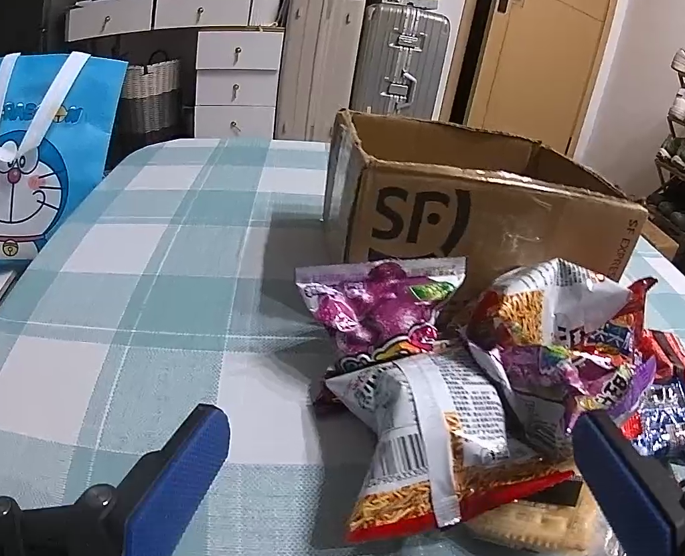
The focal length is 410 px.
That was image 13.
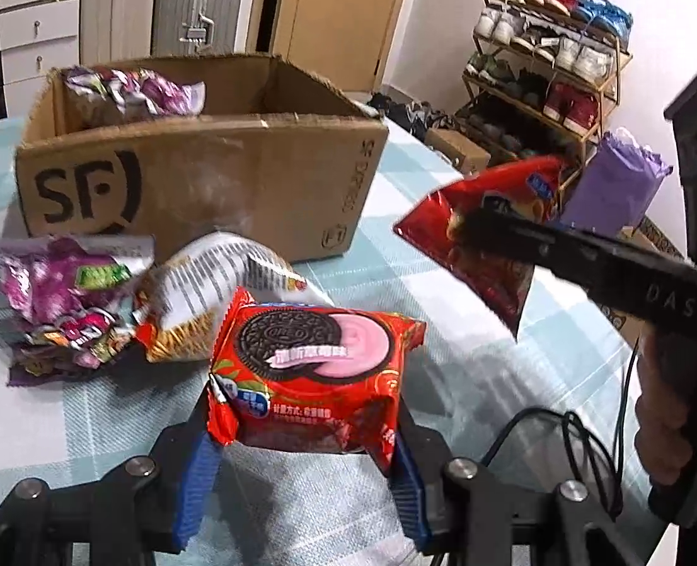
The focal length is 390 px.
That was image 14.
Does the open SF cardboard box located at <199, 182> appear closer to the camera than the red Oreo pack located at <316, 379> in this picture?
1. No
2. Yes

1. No

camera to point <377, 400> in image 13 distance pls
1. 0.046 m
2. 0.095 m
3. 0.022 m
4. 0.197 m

4. 0.197 m

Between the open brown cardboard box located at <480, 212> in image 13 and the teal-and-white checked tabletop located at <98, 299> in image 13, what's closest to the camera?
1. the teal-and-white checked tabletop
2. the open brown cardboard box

2. the open brown cardboard box

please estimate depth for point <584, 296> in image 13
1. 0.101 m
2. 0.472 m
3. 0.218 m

3. 0.218 m

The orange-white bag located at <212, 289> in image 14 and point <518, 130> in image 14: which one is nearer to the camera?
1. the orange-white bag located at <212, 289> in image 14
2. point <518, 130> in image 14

1. the orange-white bag located at <212, 289> in image 14

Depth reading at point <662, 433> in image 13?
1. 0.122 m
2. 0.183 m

2. 0.183 m

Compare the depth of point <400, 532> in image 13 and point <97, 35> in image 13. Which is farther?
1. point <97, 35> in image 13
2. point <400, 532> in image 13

1. point <97, 35> in image 13

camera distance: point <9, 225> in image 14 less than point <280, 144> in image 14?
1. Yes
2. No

2. No

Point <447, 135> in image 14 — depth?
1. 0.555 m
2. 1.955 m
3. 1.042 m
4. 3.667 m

2. 1.955 m

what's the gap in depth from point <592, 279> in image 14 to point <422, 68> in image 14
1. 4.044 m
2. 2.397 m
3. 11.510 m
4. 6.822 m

2. 2.397 m

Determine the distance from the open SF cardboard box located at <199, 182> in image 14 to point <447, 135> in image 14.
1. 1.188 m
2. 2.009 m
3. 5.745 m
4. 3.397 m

2. 2.009 m

